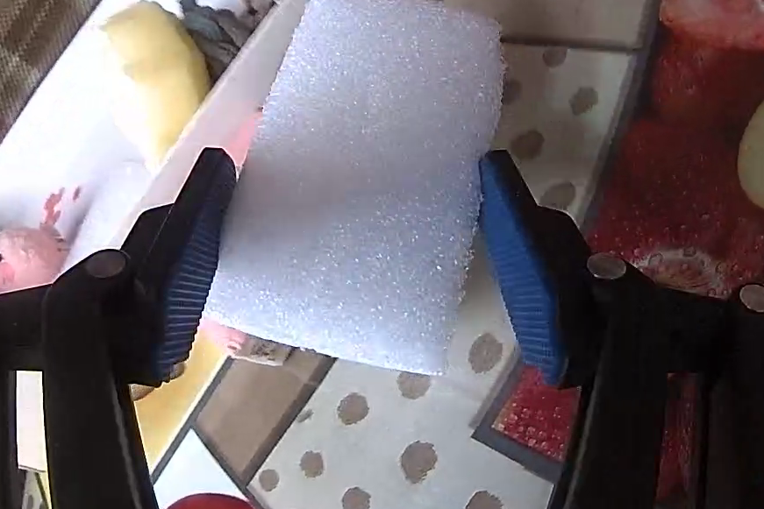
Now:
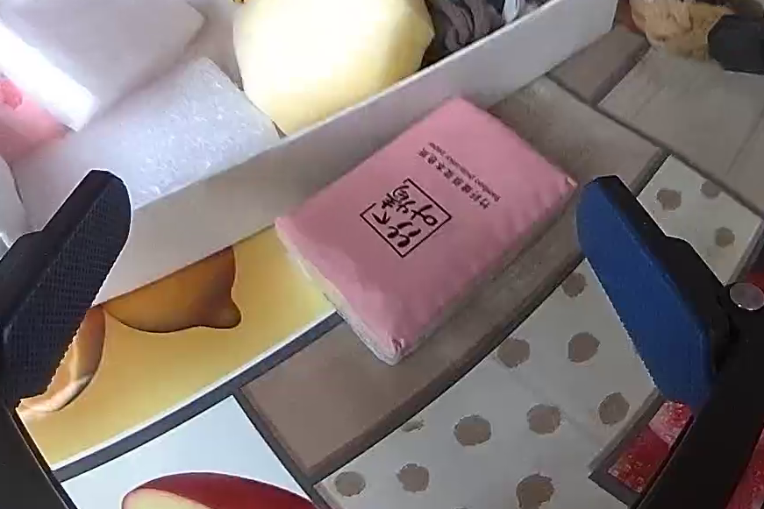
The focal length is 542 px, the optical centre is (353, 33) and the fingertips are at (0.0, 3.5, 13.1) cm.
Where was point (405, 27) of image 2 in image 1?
[190, 62]
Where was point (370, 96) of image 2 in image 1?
[187, 125]
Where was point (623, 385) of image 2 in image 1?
[491, 324]
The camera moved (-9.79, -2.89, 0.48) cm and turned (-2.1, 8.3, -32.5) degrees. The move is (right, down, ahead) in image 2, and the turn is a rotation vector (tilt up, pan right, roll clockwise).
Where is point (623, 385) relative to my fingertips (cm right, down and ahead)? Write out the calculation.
Same point in image 1: (491, 324)
Lens distortion: too large to triangulate
Depth by eye: about 11.1 cm
Right of the camera: about 7.4 cm
Down from the camera: about 9.7 cm
Offset = (right, down, depth) - fingertips = (7.4, 9.7, 11.1) - (0.0, 3.5, 13.1) = (7.4, 6.2, -2.0) cm
Would the fingertips close on that exact spot? no
